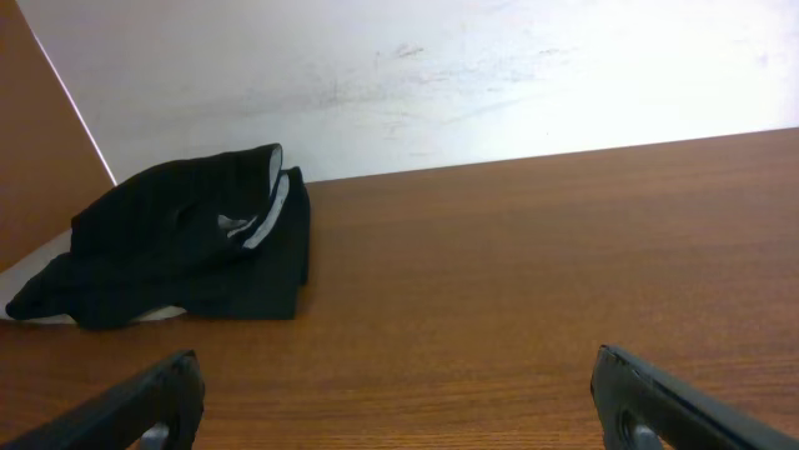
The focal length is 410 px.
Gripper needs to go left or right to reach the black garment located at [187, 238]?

Left.

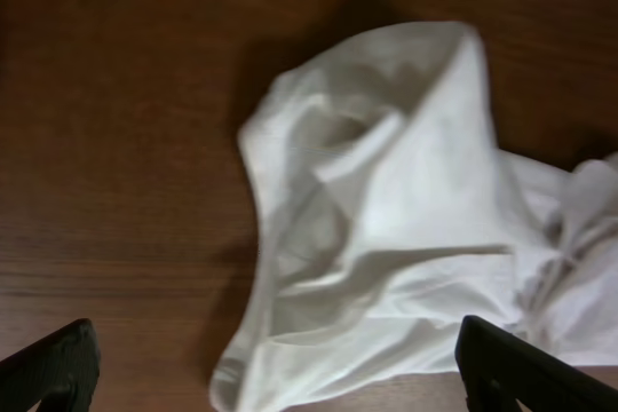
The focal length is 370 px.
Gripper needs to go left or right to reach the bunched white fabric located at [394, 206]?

Right.

